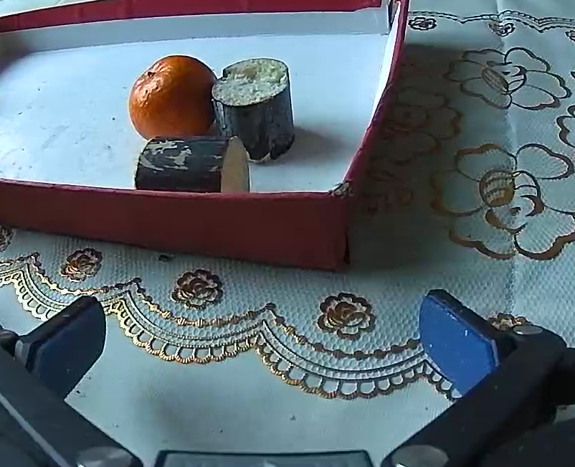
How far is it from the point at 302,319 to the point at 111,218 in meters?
0.079

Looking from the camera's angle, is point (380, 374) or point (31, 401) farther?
point (380, 374)

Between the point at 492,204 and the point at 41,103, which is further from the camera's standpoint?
the point at 41,103

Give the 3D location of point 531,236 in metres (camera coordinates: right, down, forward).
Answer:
(0.088, 0.003, 0.180)

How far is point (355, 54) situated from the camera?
0.944 ft

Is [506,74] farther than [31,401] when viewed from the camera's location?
Yes

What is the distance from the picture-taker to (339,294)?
0.176 metres

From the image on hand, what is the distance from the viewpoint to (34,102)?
0.995 ft

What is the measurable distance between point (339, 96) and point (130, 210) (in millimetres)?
128

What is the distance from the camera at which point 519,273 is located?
16.9cm

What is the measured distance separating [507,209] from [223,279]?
0.108 meters

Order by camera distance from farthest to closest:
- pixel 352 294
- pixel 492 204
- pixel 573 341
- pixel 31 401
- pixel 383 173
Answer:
pixel 383 173 → pixel 492 204 → pixel 352 294 → pixel 573 341 → pixel 31 401

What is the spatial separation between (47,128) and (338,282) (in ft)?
0.645

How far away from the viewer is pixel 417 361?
0.153 metres

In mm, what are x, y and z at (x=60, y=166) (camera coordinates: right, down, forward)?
(-113, -31, 249)

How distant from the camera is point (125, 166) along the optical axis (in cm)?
24.3

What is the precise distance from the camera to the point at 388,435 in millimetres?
138

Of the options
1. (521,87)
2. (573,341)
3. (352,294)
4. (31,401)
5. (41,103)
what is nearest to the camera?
(31,401)

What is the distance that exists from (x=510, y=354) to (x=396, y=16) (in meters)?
0.224

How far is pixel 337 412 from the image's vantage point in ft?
0.477

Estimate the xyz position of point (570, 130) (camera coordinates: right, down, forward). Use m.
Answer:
(0.131, -0.044, 0.220)

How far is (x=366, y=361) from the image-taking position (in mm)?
156

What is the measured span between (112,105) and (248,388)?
0.643 feet
